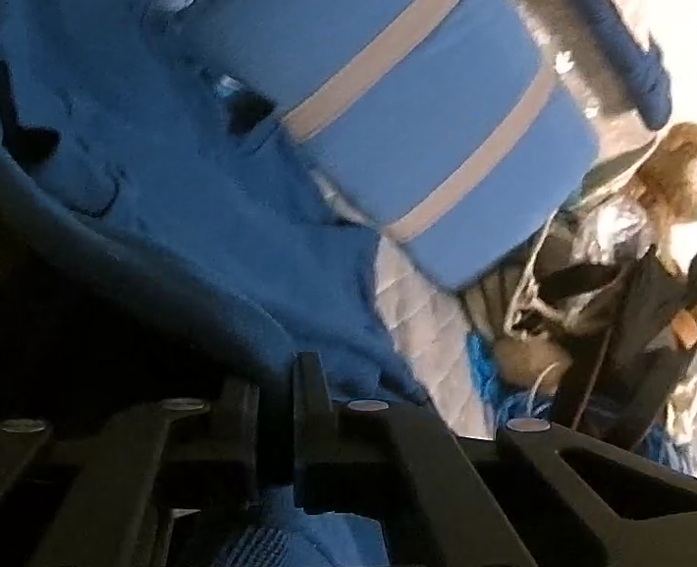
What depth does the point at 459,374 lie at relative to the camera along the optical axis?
97.1 centimetres

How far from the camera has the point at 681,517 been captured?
7.2cm

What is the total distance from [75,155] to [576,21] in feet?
2.787

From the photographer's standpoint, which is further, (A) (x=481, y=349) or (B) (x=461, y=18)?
(A) (x=481, y=349)

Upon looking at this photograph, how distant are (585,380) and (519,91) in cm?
42.0

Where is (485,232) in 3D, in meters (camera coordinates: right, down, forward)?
(0.196, -0.071, 1.031)

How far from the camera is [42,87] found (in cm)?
42.6

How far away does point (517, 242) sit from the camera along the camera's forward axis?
1.071 meters

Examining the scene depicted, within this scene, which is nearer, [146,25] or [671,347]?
[146,25]

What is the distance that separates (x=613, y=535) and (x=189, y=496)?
56mm

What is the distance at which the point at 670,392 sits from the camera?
3.483 ft

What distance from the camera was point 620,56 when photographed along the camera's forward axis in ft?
3.314

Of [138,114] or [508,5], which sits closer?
[138,114]

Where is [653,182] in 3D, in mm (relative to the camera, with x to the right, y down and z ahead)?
(615, -189, 1370)

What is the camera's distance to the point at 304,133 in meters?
0.847

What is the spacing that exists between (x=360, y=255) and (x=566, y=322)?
0.447 m

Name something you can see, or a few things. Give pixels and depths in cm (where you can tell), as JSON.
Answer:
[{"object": "bright blue fleece garment", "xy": [132, 177]}, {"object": "tan plush toy", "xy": [686, 177], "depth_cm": 133.0}]

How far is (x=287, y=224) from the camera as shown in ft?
2.318
